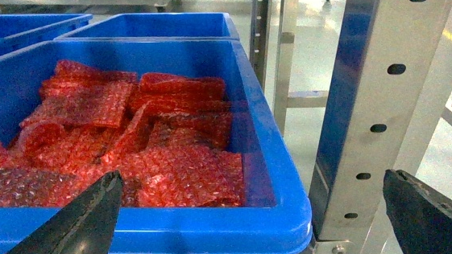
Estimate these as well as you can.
### Exercise: find the lateral displacement from the fingertips to the upright post at pixel 393,57. In cm, please. No need to be exact.
10 centimetres right

### if the hand moves 23 centimetres straight ahead, does it still fall short of the upright post at pixel 393,57
Nope

